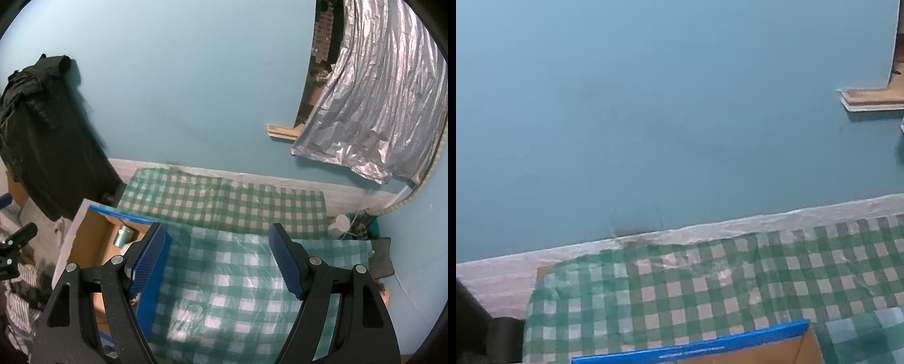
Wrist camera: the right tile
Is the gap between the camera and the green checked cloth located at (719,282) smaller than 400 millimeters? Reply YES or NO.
NO
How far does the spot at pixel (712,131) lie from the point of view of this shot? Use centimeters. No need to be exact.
77
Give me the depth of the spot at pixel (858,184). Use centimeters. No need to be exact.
90
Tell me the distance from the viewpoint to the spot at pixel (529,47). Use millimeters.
611
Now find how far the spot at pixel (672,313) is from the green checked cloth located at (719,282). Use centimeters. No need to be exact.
13
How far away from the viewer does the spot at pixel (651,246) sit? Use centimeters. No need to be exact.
96
